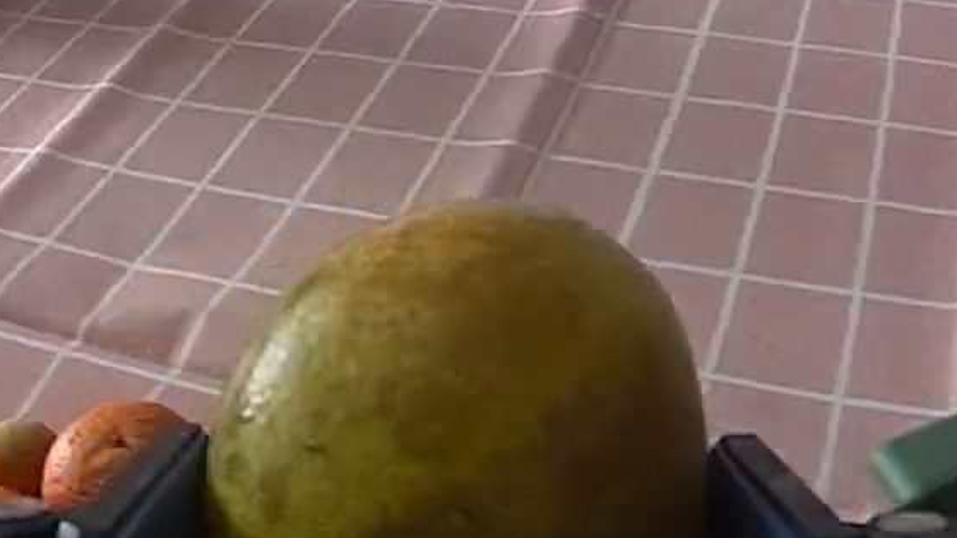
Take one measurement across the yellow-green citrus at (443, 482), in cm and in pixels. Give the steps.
Real span ≈ 4.9 cm
Endpoints: (210, 531), (708, 428)
Span in the image = √((708 - 210)² + (531 - 428)²) = 509 px
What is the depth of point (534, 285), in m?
0.120
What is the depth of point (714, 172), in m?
0.439
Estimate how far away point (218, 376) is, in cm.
38.0
